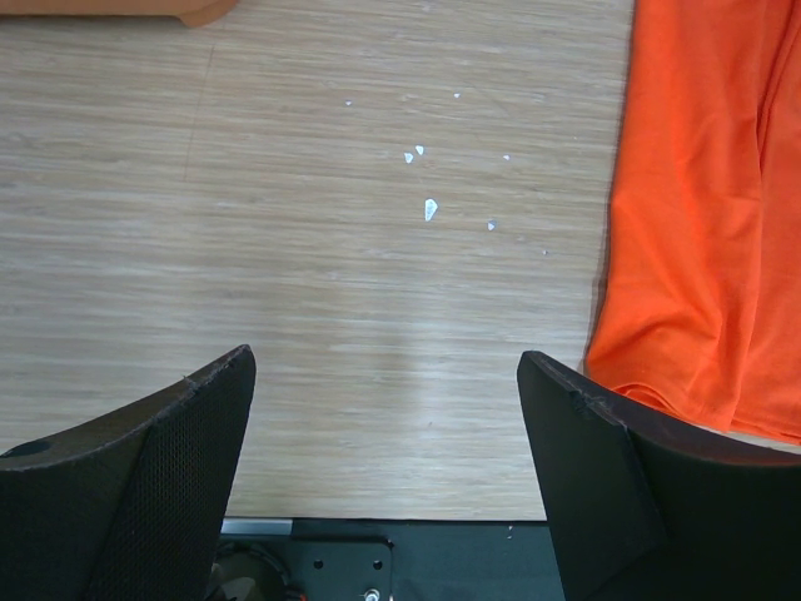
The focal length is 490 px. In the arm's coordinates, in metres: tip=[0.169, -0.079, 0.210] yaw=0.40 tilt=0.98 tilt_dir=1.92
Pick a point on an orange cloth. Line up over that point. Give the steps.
Orange cloth: pixel (696, 338)
Where the gripper would land: (370, 356)
Error right in the picture ≈ 0.235 m
Error up in the picture ≈ 0.012 m
Picture right, in the arm's axes = (cos(yaw), sin(yaw)) = (cos(0.40), sin(0.40)) = (0.921, 0.389)
Picture up, in the arm's axes = (-sin(yaw), cos(yaw)) = (-0.389, 0.921)
Move = error right * picture right + error up * picture up = 0.235 * (0.921, 0.389) + 0.012 * (-0.389, 0.921) = (0.212, 0.102) m
Target = tip + move = (0.169, -0.079) + (0.212, 0.102) = (0.381, 0.023) m
Distance to move = sqrt(0.212^2 + 0.102^2) = 0.235 m
Lined up before moving (within 0.02 m)? 0.235 >= 0.02, so no
